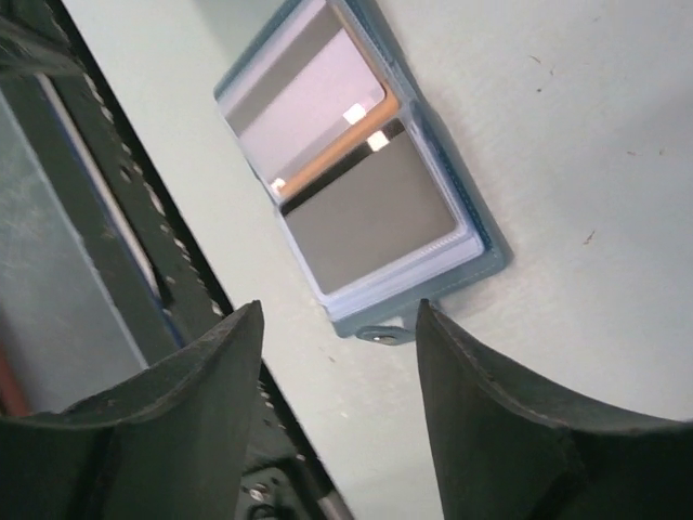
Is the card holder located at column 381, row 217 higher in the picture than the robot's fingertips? yes
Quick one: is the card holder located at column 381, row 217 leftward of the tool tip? no
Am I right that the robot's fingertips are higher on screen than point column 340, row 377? yes
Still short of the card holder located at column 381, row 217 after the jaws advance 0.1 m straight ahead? no
